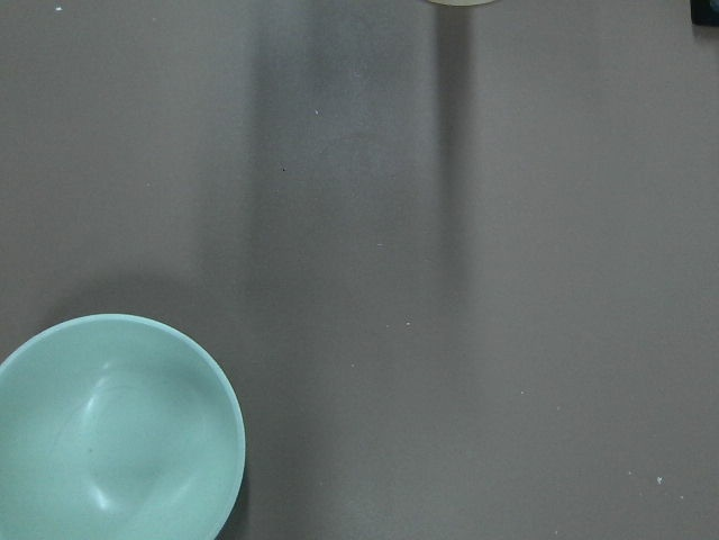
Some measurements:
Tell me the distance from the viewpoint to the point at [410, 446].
~31.5 cm.

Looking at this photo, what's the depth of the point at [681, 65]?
~35.4 cm.

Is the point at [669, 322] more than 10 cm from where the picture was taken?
Yes.

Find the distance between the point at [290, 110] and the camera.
~33.7 cm.

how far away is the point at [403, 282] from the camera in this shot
~32.7 cm.

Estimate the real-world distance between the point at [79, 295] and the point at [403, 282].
~19.9 cm.

